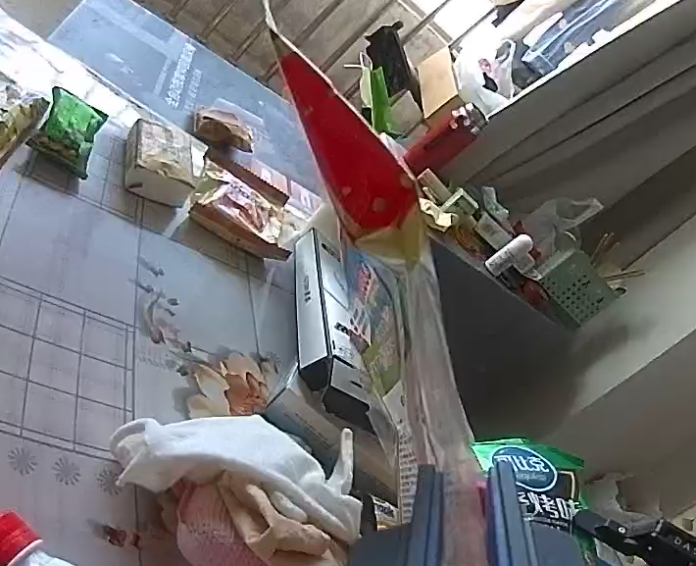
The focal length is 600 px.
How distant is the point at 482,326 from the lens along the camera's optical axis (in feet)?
4.168

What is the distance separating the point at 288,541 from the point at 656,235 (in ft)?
4.799

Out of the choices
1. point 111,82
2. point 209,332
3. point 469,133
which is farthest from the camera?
point 469,133

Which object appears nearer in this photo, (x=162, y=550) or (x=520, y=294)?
(x=162, y=550)

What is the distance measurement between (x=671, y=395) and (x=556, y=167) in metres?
0.692

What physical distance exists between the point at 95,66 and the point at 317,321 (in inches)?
16.69

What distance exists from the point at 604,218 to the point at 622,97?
366mm

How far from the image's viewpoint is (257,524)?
0.245m

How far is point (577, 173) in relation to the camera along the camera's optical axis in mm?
1384

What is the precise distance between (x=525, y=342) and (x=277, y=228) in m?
0.941

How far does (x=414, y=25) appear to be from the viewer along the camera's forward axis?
2138mm

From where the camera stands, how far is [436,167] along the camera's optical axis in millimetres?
1278

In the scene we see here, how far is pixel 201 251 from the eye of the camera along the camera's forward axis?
0.459 metres

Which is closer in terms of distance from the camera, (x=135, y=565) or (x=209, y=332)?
(x=135, y=565)

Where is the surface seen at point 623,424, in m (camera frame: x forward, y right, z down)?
(1.486, 0.744, 0.380)

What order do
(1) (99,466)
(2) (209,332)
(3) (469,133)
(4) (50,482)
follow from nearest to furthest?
(4) (50,482)
(1) (99,466)
(2) (209,332)
(3) (469,133)

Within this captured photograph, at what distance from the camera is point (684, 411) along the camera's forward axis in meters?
1.498

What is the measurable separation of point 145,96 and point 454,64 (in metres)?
1.260

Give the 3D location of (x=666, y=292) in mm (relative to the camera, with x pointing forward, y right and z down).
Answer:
(1350, 783, 13)

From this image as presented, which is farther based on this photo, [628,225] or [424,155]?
[628,225]

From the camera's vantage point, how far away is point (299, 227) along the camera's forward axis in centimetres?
57.4

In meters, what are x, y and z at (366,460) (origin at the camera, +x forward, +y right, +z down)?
(0.370, 0.010, 0.111)

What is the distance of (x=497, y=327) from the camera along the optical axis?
4.207ft
